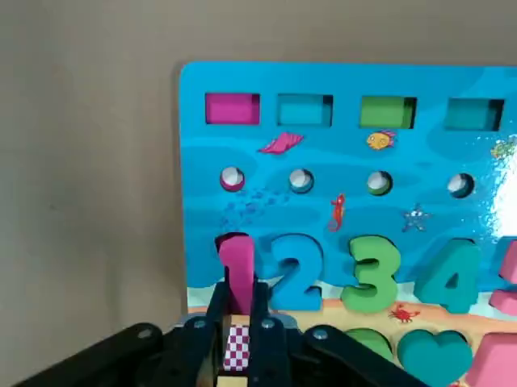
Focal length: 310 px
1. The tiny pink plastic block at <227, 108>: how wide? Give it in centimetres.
1.3
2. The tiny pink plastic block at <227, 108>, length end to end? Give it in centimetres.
2.5
